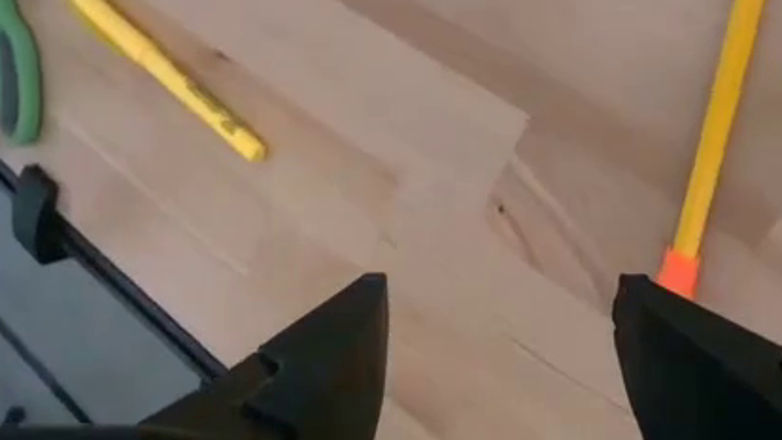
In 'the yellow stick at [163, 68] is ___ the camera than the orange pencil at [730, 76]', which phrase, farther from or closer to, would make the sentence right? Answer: farther from
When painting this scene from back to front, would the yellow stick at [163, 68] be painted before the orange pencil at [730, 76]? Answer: yes
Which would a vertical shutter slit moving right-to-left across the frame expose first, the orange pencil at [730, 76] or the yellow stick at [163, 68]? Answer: the orange pencil
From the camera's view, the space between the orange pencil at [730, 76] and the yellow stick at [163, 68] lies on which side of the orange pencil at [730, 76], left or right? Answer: left
